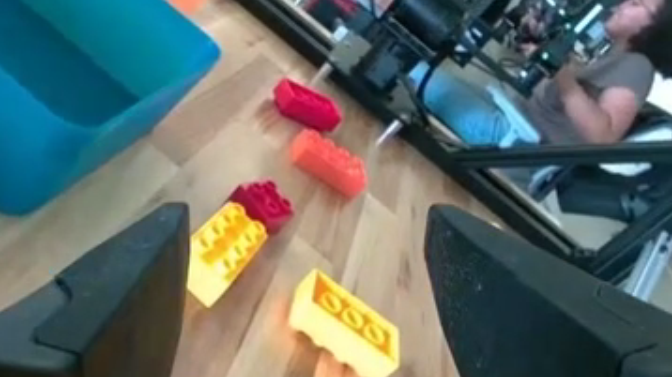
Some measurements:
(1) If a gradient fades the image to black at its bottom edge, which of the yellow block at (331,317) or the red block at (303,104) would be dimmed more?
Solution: the yellow block
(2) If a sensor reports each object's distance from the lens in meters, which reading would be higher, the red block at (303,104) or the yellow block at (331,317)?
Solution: the red block
